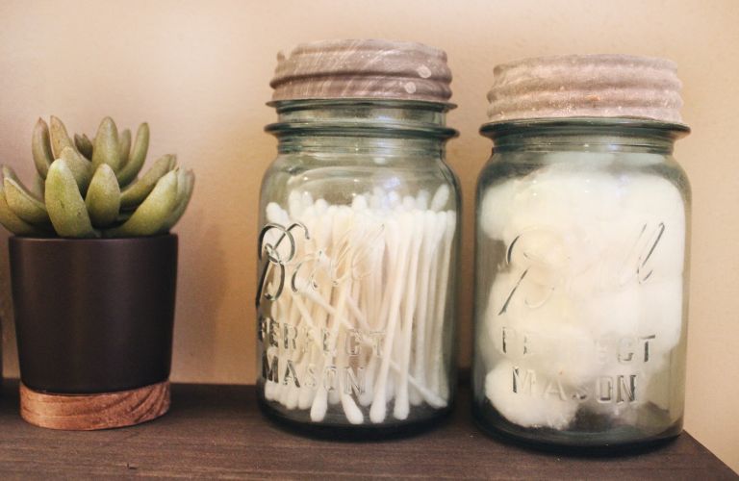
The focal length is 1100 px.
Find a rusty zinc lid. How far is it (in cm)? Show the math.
Position in the image: (586, 88)
Opposite edges: (488, 93), (680, 86)
Apparent size = √((680 - 488)² + (93 - 86)²) = 192 px
True size ≈ 6.7 cm
Distance = focal length × true size / apparent size = 1100 × 6.7 / 192 = 38.4 cm
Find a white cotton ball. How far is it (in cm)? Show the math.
Position in the image: (655, 226)
Opposite edges: (648, 176), (663, 276)
Apparent size = √((663 - 648)² + (276 - 176)²) = 101 px
True size ≈ 3.6 cm
Distance = focal length × true size / apparent size = 1100 × 3.6 / 101 = 39.2 cm
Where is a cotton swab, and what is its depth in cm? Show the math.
Position in the image: (361, 303)
Opposite edges: (351, 422), (374, 189)
Apparent size = √((374 - 351)² + (422 - 189)²) = 234 px
True size ≈ 8.5 cm
Distance = focal length × true size / apparent size = 1100 × 8.5 / 234 = 40.0 cm
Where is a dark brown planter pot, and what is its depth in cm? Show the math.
Position in the image: (94, 312)
Opposite edges: (15, 321), (173, 302)
Apparent size = √((173 - 15)² + (321 - 302)²) = 159 px
True size ≈ 5.9 cm
Distance = focal length × true size / apparent size = 1100 × 5.9 / 159 = 40.8 cm
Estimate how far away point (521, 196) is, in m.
0.391
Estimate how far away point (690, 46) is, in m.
0.458
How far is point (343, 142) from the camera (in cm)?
40.9
